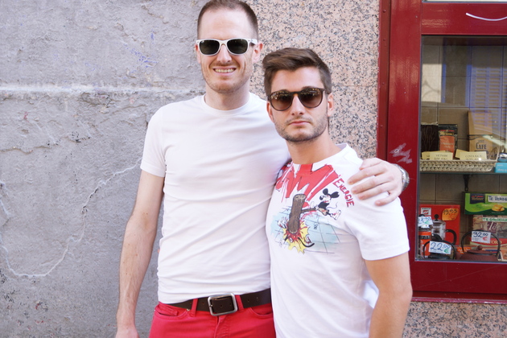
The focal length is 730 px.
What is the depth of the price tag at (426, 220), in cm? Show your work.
Edges: (417, 221), (432, 222)
Physical span ≈ 5.1 cm
Span in the image = √((432 - 417)² + (222 - 221)²) = 15 px
Depth = focal length · physical span / span in the image = 730 · 5.1 / 15 = 248.2 cm
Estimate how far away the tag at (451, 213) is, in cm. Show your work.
Edges: (441, 213), (458, 213)
Physical span ≈ 5.9 cm
Span in the image = 458 - 441 = 17 px
Depth = focal length · physical span / span in the image = 730 · 5.9 / 17 = 253.4 cm
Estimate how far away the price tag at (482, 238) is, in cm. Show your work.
Edges: (471, 236), (490, 237)
Physical span ≈ 6.6 cm
Span in the image = √((490 - 471)² + (237 - 236)²) = 19 px
Depth = focal length · physical span / span in the image = 730 · 6.6 / 19 = 253.6 cm
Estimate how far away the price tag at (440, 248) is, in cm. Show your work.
Edges: (429, 247), (452, 249)
Physical span ≈ 7.5 cm
Span in the image = √((452 - 429)² + (249 - 247)²) = 23 px
Depth = focal length · physical span / span in the image = 730 · 7.5 / 23 = 238.0 cm
